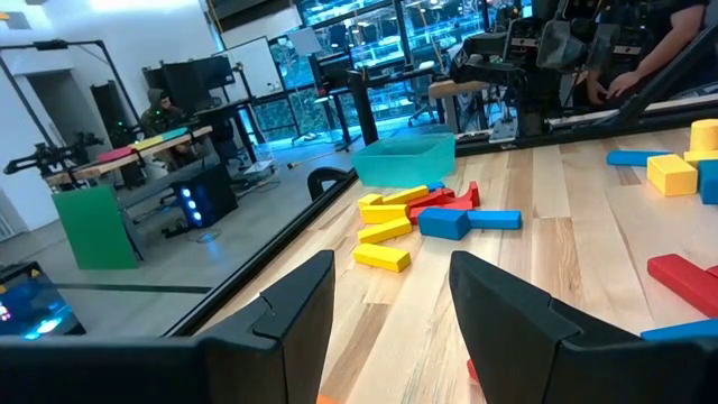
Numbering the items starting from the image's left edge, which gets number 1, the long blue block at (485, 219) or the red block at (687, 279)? the long blue block
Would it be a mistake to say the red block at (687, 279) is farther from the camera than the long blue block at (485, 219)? yes
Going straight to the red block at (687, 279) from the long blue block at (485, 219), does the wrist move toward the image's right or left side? right
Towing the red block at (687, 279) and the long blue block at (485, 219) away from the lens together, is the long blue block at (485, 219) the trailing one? no
